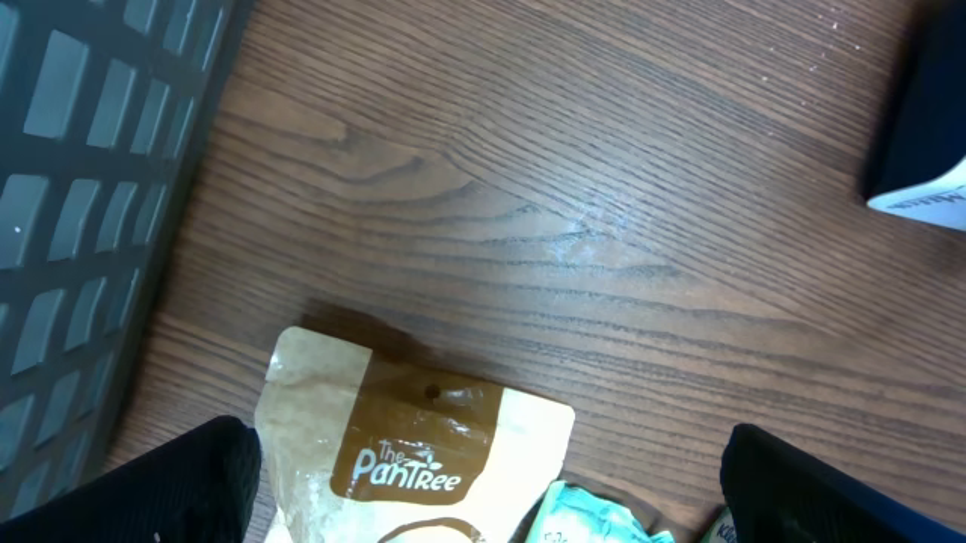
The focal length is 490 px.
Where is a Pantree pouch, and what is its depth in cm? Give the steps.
Pixel: (414, 451)
Opposite edges: (255, 423), (534, 503)
Apparent size = √((534 − 255)² + (503 − 423)²) = 290 px
Physical size ≈ 14.3 cm
Distance from the camera = focal length × physical size ÷ apparent size = 490 × 14.3 ÷ 290 = 24.2 cm
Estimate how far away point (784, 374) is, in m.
0.270
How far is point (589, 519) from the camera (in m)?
0.253
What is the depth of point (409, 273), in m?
0.252
